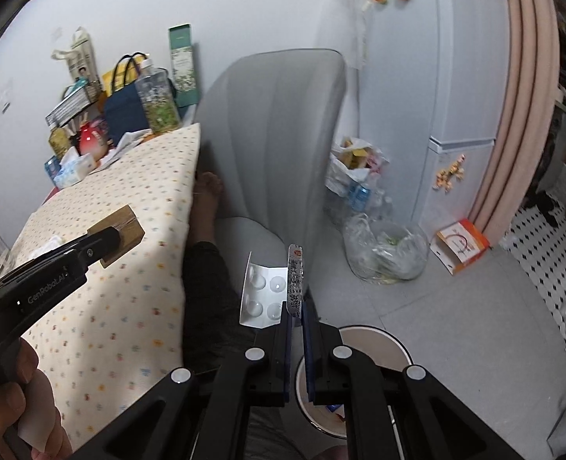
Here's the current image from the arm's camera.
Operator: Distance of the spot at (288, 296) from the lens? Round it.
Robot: 5 in
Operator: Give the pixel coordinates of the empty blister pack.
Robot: (265, 294)
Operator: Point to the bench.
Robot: I can't see the bench here.
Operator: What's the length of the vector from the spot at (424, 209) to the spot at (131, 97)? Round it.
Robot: 44 in
